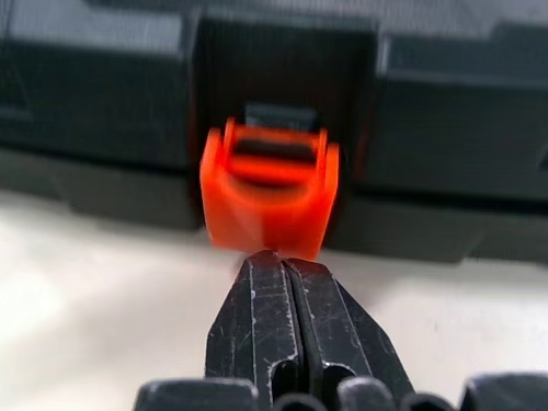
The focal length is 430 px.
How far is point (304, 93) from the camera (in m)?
0.09
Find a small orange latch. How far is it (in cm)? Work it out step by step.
Pixel: (269, 180)
Edges: (201, 180), (335, 197)
Apparent size = sqrt((335 - 201)^2 + (197 - 180)^2) = 135 px
Real size: about 2.8 cm
Distance = focal length * real size / apparent size = 430 * 2.8 / 135 = 8.9 cm
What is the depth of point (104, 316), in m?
0.12
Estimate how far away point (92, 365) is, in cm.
10.9
